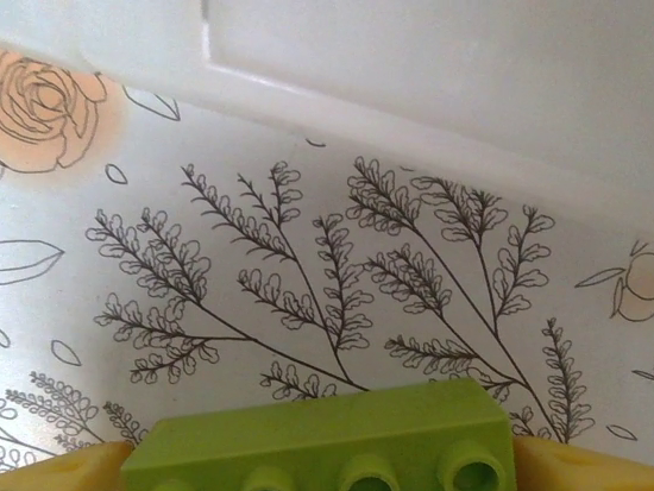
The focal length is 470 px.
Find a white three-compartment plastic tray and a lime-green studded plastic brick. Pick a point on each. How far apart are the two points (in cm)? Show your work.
White three-compartment plastic tray: at (551, 101), depth ~ 4.8 cm
Lime-green studded plastic brick: at (384, 480), depth ~ 6.9 cm
Offset across the image ~ 5.0 cm
Depth offset = 6.9 - 4.8 = 2.1 cm
Total distance = sqrt(offset across the image**2 + depth offset**2) = sqrt(5.0**2 + 2.1**2) = 5.4 cm
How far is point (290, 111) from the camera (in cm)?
5.5
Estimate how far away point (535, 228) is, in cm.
8.6
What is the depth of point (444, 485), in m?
0.069
